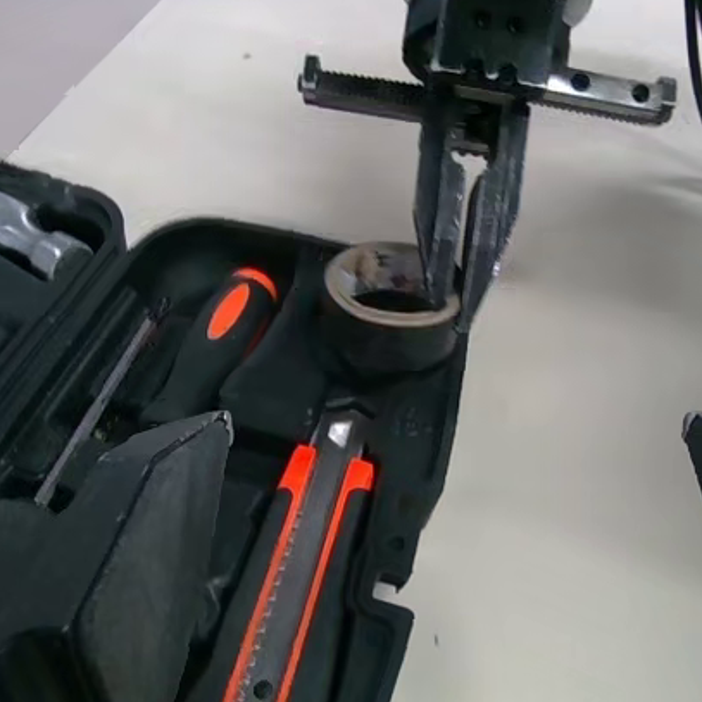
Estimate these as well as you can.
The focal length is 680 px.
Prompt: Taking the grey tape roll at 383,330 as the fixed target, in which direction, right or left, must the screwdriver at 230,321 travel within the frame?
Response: Right

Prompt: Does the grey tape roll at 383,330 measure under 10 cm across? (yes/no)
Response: Yes

